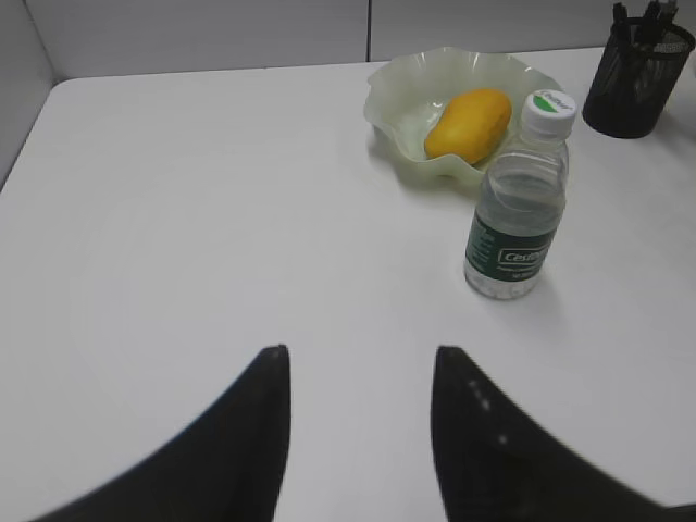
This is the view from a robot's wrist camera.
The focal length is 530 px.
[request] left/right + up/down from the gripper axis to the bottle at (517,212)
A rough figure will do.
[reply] right 11 centimeters, down 4 centimeters
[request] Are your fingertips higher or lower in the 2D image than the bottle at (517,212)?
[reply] lower
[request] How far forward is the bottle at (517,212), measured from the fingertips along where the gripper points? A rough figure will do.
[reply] 25 centimeters
